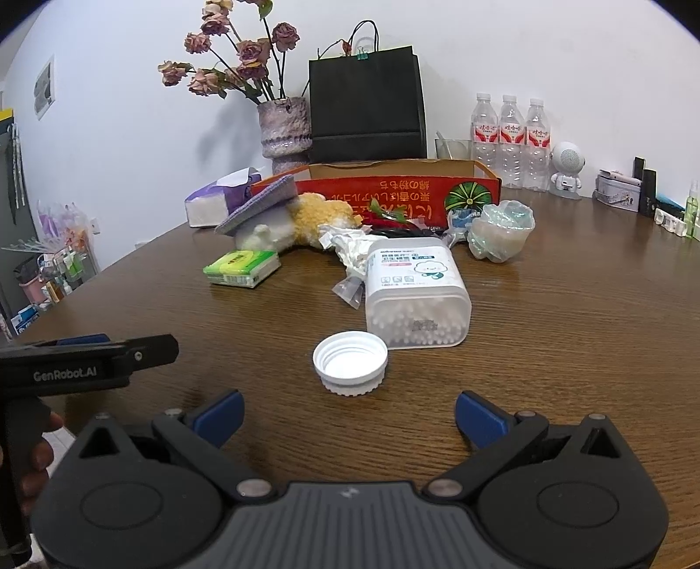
Next: depth of the spot at pixel (321, 199) minus depth of the spot at pixel (306, 306). Tell me briefly.
Roughly 10.2cm.

Please report the distance between the lens and the spot at pixel (182, 457). Tell me briefly.
Close to 6.4cm.

What's the depth of the spot at pixel (567, 86) in this frame? Tell me briefly.
The spot at pixel (567, 86) sits about 49.5cm away.

For this image, determine the depth of the spot at pixel (229, 143). Tell me briefly.
About 85.6cm from the camera.

So how far away from us is the spot at pixel (490, 132) in this picture? Tell me briefly.
Roughly 59.3cm.

